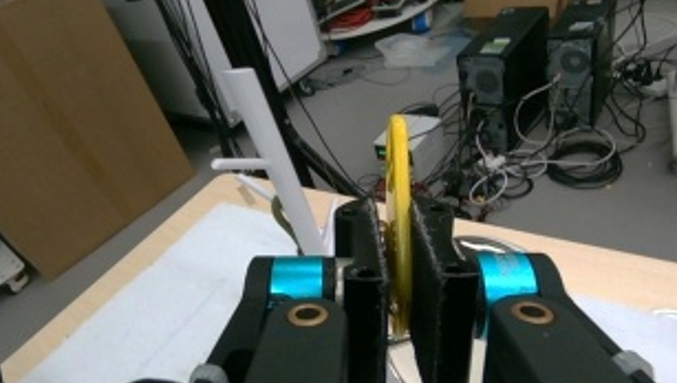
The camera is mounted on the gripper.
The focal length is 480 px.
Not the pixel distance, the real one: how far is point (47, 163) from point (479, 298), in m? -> 1.931 meters
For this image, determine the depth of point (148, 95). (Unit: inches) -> 76.7 inches
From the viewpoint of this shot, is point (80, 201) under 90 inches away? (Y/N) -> Y
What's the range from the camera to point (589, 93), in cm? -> 157.1 centimeters
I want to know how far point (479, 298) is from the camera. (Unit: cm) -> 8.0 centimeters
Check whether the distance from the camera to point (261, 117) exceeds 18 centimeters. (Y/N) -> Y
